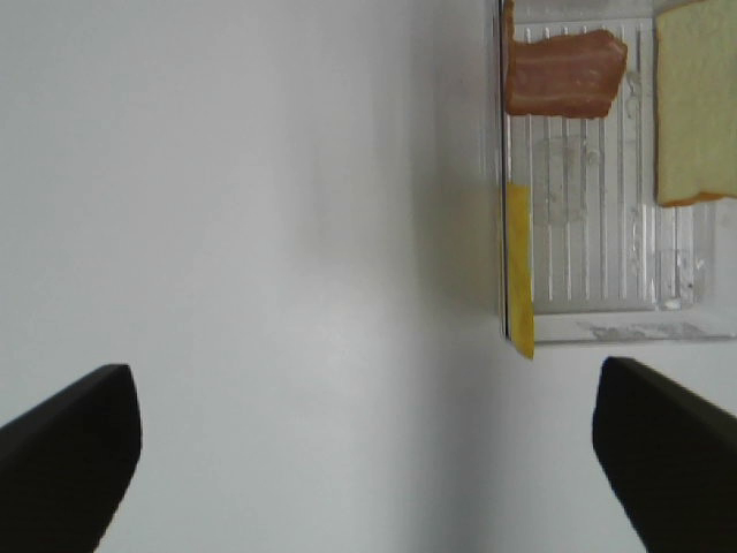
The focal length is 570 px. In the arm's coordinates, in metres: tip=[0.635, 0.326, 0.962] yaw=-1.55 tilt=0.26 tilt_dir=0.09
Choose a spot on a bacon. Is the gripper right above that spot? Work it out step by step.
Bacon: at (567, 75)
Going straight down, the gripper lands at: (365, 262)
Gap right in the picture ≈ 0.115 m
Gap up in the picture ≈ 0.113 m
Picture right, in the arm's axes = (cos(yaw), sin(yaw)) = (cos(-1.55), sin(-1.55)) = (0.021, -1.000)
Picture up, in the arm's axes = (-sin(yaw), cos(yaw)) = (1.000, 0.021)
Move = gap right · picture right + gap up · picture up = 0.115 · (0.021, -1.000) + 0.113 · (1.000, 0.021) = (0.115, -0.113) m
Goal = tip + move = (0.635, 0.326) + (0.115, -0.113) = (0.750, 0.213) m
Distance to move = √(0.115² + (-0.113)²) = 0.161 m
Lined up (within 0.02 m)? 0.161 ≥ 0.02, so no
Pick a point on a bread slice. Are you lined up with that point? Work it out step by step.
Bread slice: at (697, 33)
Going straight down, the gripper lands at: (365, 262)
Gap right in the picture ≈ 0.173 m
Gap up in the picture ≈ 0.128 m
Picture right, in the arm's axes = (cos(yaw), sin(yaw)) = (cos(-1.55), sin(-1.55)) = (0.021, -1.000)
Picture up, in the arm's axes = (-sin(yaw), cos(yaw)) = (1.000, 0.021)
Move = gap right · picture right + gap up · picture up = 0.173 · (0.021, -1.000) + 0.128 · (1.000, 0.021) = (0.132, -0.170) m
Goal = tip + move = (0.635, 0.326) + (0.132, -0.170) = (0.767, 0.156) m
Distance to move = √(0.132² + (-0.170)²) = 0.215 m
Lined up (within 0.02 m)? 0.215 ≥ 0.02, so no
